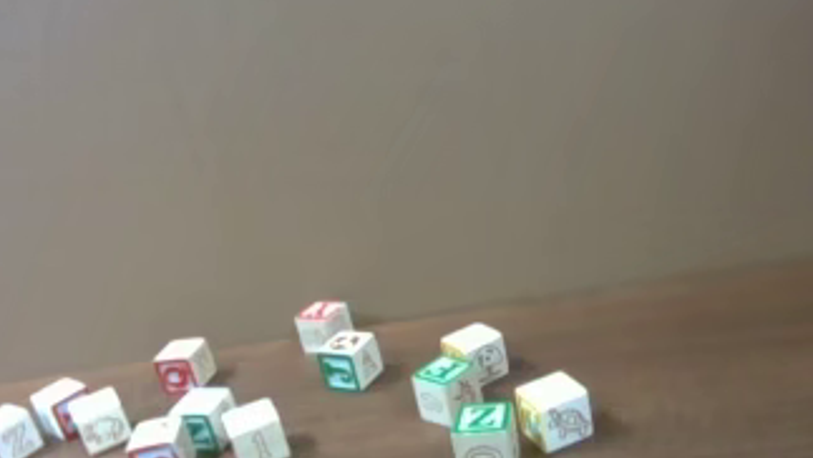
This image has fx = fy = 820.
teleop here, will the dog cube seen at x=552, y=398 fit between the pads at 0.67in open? No.
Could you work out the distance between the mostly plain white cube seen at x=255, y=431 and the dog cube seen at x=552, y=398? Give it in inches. 6.9in.
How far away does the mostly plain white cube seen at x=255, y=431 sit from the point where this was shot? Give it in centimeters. 47.7cm.
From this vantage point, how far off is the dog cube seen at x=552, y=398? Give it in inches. 17.3in.
